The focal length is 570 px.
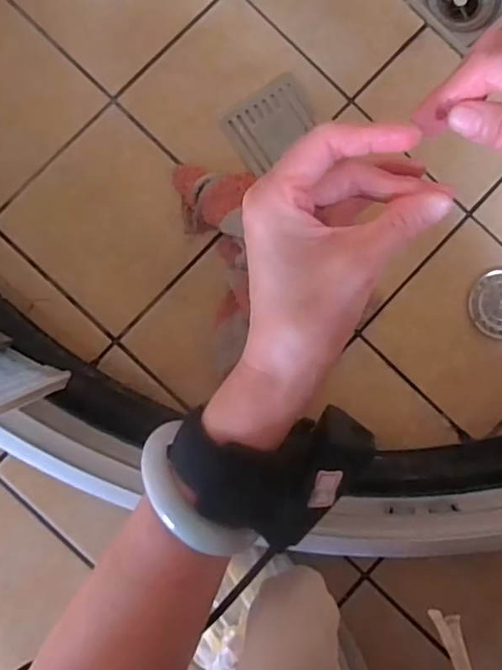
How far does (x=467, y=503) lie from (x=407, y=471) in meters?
0.06

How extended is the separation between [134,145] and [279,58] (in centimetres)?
15.0

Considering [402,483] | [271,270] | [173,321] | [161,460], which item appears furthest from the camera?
[173,321]

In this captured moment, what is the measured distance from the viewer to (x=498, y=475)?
45.3 cm

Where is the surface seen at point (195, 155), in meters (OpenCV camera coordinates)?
(-0.047, -0.158, 0.491)

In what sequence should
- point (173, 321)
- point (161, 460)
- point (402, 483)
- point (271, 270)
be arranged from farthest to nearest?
point (173, 321)
point (402, 483)
point (161, 460)
point (271, 270)

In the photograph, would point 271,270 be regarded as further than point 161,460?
No

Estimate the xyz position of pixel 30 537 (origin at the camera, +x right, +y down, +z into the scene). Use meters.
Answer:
(-0.180, 0.165, 0.544)

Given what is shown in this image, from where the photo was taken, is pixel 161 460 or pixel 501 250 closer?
pixel 161 460

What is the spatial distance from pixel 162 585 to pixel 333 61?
1.385ft

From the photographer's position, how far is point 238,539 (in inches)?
11.04

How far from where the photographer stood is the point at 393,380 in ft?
1.65

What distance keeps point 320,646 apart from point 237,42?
1.490ft

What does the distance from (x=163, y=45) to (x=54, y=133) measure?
0.12m

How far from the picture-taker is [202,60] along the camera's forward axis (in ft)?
1.60

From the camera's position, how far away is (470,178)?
474 mm

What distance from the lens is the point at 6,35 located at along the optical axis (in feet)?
1.62

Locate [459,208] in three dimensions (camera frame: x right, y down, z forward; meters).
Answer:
(0.190, -0.115, 0.482)

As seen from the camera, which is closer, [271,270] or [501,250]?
[271,270]

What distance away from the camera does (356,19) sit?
47.4 centimetres

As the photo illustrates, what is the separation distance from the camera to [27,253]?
516 mm

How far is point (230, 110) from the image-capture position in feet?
1.59
